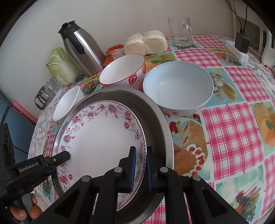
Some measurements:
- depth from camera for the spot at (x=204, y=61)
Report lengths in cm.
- 21.9 cm or so.
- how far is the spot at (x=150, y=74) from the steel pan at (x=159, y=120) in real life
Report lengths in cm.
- Somewhere around 10.2 cm.
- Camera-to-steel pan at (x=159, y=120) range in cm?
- That's 12.1 cm.
